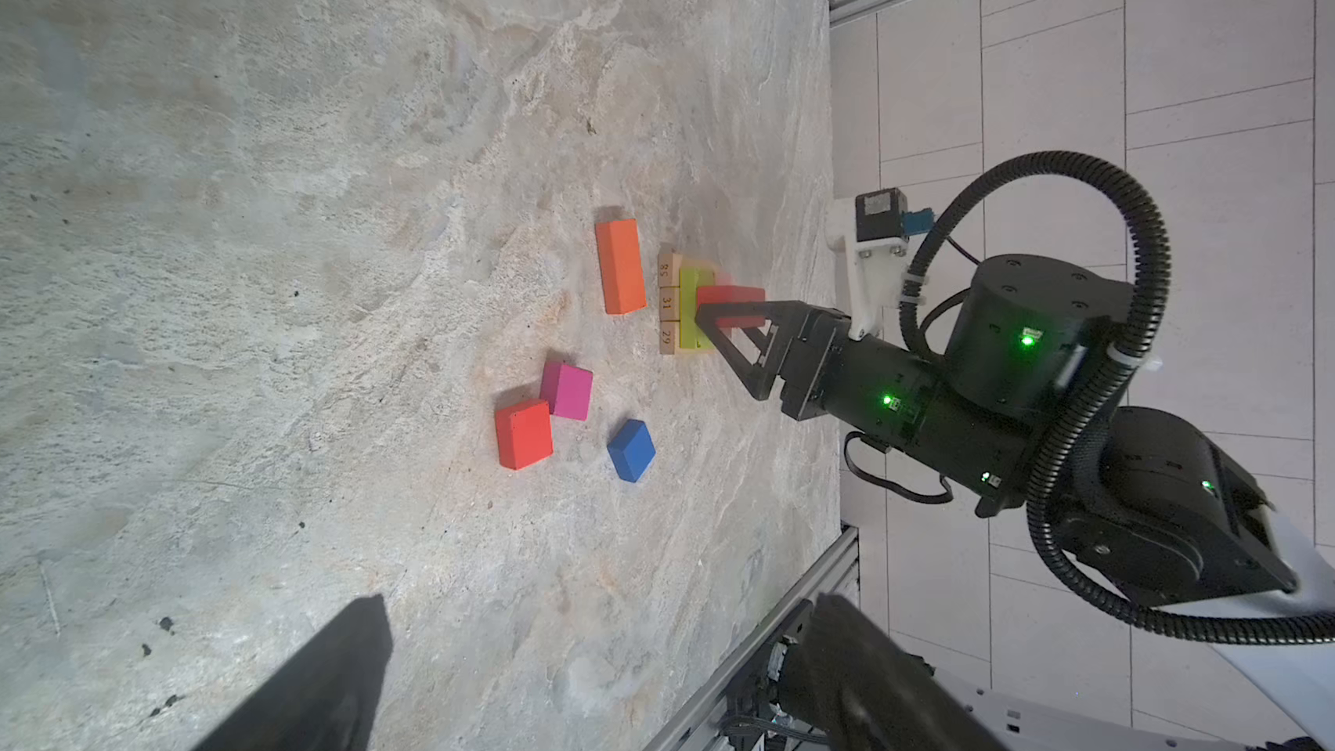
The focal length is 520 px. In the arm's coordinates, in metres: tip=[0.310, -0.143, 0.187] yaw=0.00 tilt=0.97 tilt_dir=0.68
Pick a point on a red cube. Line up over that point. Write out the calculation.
Red cube: pixel (524, 423)
Going straight down, the gripper lands at: (256, 484)
Offset right in the image ≈ 0.126 m
Offset up in the image ≈ 0.013 m
Image right, in the arm's axes = (cos(yaw), sin(yaw)) = (cos(0.00), sin(0.00)) = (1.000, 0.000)
Image up, in the arm's axes = (-sin(yaw), cos(yaw)) = (0.000, 1.000)
Move = offset right * image right + offset up * image up = 0.126 * (1.000, 0.000) + 0.013 * (0.000, 1.000) = (0.126, 0.013) m
Goal = tip + move = (0.310, -0.143) + (0.126, 0.013) = (0.436, -0.130) m
Length of the move = sqrt(0.126^2 + 0.013^2) = 0.127 m
Lined up before moving (within 0.02 m)? 0.127 >= 0.02, so no
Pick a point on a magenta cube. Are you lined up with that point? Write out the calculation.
Magenta cube: pixel (565, 380)
Going straight down, the gripper lands at: (256, 484)
Offset right in the image ≈ 0.158 m
Offset up in the image ≈ 0.034 m
Image right, in the arm's axes = (cos(yaw), sin(yaw)) = (cos(0.00), sin(0.00)) = (1.000, 0.000)
Image up, in the arm's axes = (-sin(yaw), cos(yaw)) = (0.000, 1.000)
Move = offset right * image right + offset up * image up = 0.158 * (1.000, 0.000) + 0.034 * (0.000, 1.000) = (0.158, 0.034) m
Goal = tip + move = (0.310, -0.143) + (0.158, 0.034) = (0.468, -0.109) m
Length of the move = sqrt(0.158^2 + 0.034^2) = 0.162 m
Lined up (within 0.02 m)? 0.162 >= 0.02, so no
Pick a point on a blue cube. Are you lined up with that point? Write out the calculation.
Blue cube: pixel (633, 453)
Going straight down, the gripper lands at: (256, 484)
Offset right in the image ≈ 0.230 m
Offset up in the image ≈ -0.015 m (measured in the arm's xy plane; from this camera angle, the point appears above the landing spot)
Image right, in the arm's axes = (cos(yaw), sin(yaw)) = (cos(0.00), sin(0.00)) = (1.000, 0.000)
Image up, in the arm's axes = (-sin(yaw), cos(yaw)) = (0.000, 1.000)
Move = offset right * image right + offset up * image up = 0.230 * (1.000, 0.000) + (-0.015) * (0.000, 1.000) = (0.230, -0.015) m
Goal = tip + move = (0.310, -0.143) + (0.230, -0.015) = (0.540, -0.158) m
Length of the move = sqrt(0.230^2 + (-0.015)^2) = 0.230 m
Lined up (within 0.02 m)? 0.230 >= 0.02, so no
